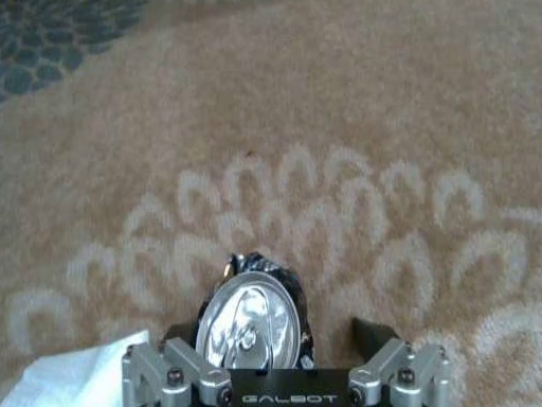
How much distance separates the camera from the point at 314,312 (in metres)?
0.206

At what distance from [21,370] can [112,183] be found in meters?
0.124

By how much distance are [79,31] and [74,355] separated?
397 millimetres

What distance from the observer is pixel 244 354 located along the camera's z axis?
0.171 meters

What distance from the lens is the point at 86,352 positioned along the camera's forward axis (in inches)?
7.35

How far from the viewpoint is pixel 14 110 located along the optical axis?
361 millimetres

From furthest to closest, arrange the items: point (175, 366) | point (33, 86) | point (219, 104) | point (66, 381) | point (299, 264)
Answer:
point (33, 86), point (219, 104), point (299, 264), point (66, 381), point (175, 366)

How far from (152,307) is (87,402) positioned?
5.7 cm

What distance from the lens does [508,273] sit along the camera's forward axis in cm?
21.2

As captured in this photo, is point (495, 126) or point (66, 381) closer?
point (66, 381)

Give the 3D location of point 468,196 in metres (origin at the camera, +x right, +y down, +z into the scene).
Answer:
(0.142, -0.004, 0.249)

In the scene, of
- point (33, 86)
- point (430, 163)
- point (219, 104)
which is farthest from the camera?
point (33, 86)

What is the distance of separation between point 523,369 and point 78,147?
35.5 cm

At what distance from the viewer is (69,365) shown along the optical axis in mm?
185

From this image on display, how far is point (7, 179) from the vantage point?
0.977ft

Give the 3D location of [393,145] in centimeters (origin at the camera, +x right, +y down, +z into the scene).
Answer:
(10.1, -3.6, 28.5)

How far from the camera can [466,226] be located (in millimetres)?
235

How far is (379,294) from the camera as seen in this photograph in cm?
21.0

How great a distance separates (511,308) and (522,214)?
0.210 feet

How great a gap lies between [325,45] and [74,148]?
27.3cm

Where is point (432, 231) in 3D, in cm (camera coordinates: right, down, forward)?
(11.0, 1.4, 23.4)

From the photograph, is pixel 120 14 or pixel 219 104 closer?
pixel 219 104

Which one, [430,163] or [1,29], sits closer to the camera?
[430,163]
